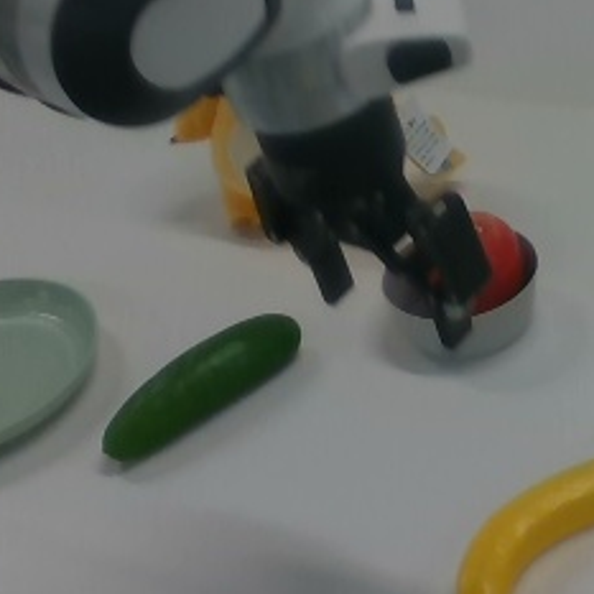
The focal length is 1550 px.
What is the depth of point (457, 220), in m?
0.813
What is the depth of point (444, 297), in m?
0.841
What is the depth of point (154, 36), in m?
0.657
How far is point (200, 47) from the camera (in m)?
0.675
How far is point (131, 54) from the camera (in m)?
0.653
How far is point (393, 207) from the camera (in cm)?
81.7
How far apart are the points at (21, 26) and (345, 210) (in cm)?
23.3
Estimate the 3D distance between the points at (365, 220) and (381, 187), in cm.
3.1
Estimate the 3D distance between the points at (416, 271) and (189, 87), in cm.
20.5
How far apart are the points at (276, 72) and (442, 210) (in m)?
0.119
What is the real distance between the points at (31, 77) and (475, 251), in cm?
25.9
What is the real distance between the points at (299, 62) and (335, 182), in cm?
7.9
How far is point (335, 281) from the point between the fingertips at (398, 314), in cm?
4.6
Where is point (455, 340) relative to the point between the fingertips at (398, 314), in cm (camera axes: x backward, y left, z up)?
3.5, -3.4, -1.1
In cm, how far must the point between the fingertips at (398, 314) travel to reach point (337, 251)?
5.3
